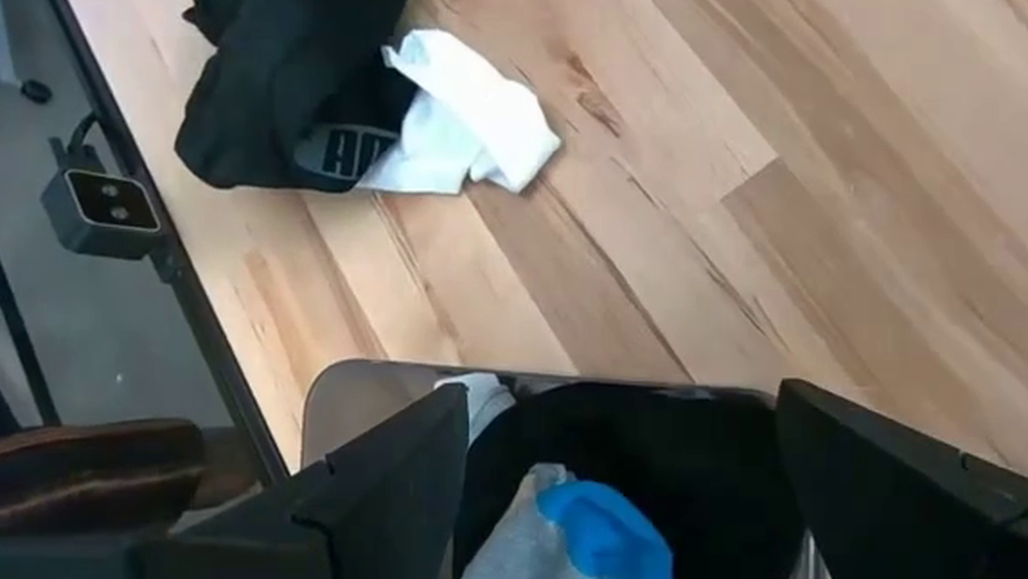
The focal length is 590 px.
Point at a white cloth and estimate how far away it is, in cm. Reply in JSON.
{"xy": [477, 130], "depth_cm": 28.6}
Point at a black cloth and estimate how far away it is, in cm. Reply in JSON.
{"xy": [297, 78], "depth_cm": 28.0}
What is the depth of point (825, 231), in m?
0.253
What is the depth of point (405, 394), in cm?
31.6
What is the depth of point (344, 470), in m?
0.070
